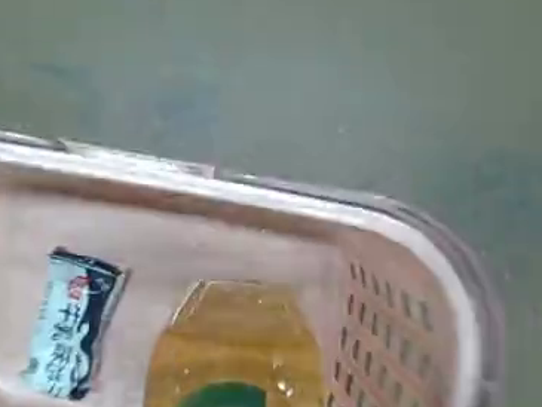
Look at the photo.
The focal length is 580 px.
In the photo, the packet appears, relative to the pink basket seen at (282,204), more to the left.
Sliding the packet over to the pink basket seen at (282,204) would move it in the image in this vertical direction: up.
Against the packet, in depth from the camera, the pink basket seen at (282,204) is closer.
